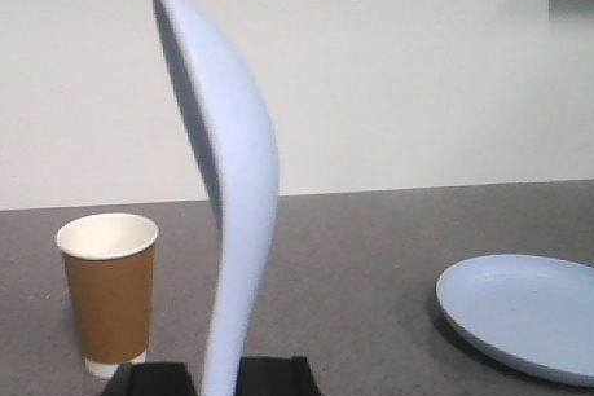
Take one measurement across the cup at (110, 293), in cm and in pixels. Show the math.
True size ≈ 7.1 cm
Edges: (71, 303), (152, 284)
Size in the image = √((152 - 71)² + (303 - 284)²) = 83 px
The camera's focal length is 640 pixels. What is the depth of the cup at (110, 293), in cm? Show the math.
Distance = focal length × true size / size in the image = 640 × 7.1 / 83 = 54.7 cm
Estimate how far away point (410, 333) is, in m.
0.651
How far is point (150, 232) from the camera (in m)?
0.565
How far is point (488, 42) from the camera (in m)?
0.939
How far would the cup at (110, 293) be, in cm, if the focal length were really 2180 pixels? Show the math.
Distance = focal length × true size / size in the image = 2180 × 7.1 / 83 = 186.5 cm
